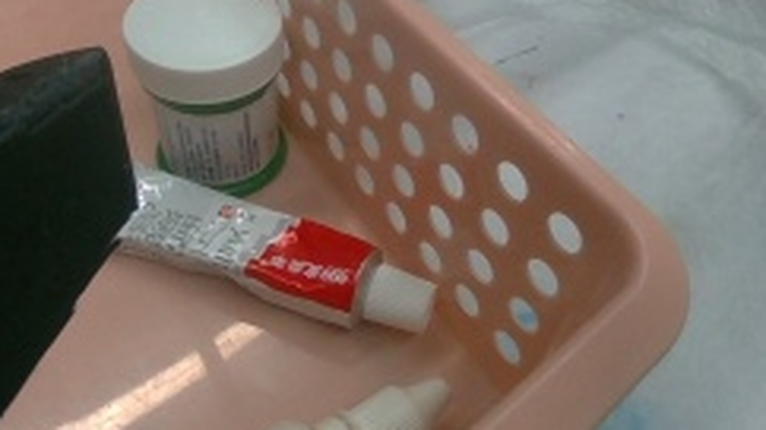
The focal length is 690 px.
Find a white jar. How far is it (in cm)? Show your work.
Location: (200, 20)
Opposite edges: (145, 87), (275, 83)
Span in pixels = √((275 − 145)² + (87 − 83)²) = 130 px
Actual span ≈ 3.2 cm
Depth = focal length × actual span ÷ span in pixels = 690 × 3.2 ÷ 130 = 17.0 cm
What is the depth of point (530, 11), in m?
0.29
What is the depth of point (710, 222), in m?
0.23
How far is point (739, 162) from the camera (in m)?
0.25
